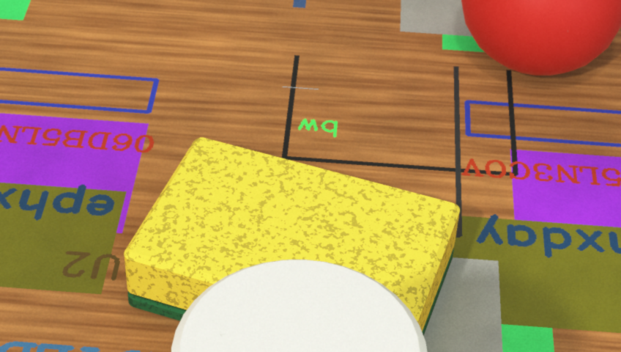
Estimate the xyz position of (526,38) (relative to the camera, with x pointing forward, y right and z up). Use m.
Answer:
(0.533, 0.087, 0.056)

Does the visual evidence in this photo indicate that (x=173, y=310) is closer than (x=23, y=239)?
Yes

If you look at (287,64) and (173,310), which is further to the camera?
(287,64)

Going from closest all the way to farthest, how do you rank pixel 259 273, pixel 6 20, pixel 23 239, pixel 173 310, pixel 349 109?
pixel 259 273
pixel 173 310
pixel 23 239
pixel 349 109
pixel 6 20

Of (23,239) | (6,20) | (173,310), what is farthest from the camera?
(6,20)

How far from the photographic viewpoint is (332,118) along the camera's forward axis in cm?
54.4

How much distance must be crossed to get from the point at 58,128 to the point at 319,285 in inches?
10.21

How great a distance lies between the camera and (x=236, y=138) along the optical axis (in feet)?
1.75

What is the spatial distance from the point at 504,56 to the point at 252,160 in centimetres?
12.8

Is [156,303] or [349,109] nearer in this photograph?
[156,303]

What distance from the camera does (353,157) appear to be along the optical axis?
52.7 cm

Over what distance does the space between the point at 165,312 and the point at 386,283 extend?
79 millimetres

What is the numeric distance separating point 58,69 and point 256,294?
0.29m

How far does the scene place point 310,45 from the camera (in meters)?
0.58

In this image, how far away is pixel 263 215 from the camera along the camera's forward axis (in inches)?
18.23

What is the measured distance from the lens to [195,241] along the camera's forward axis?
0.45 meters

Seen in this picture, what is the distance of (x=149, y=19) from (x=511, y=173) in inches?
7.06

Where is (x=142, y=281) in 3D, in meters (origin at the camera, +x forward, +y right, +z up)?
(0.453, -0.058, -0.036)

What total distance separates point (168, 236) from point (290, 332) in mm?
170

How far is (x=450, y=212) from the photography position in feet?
1.53

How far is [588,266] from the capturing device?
0.49 m

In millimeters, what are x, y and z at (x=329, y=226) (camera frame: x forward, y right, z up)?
(460, 7, -18)

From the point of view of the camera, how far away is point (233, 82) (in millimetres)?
559
